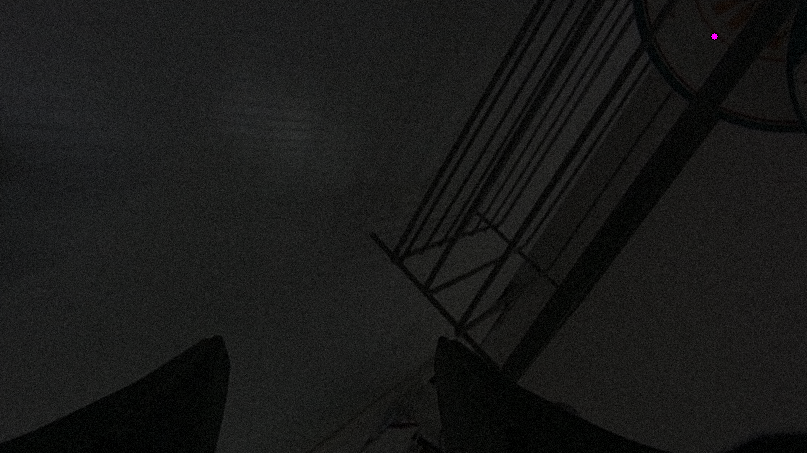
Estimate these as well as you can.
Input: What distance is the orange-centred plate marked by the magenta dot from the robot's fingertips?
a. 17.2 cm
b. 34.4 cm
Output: b
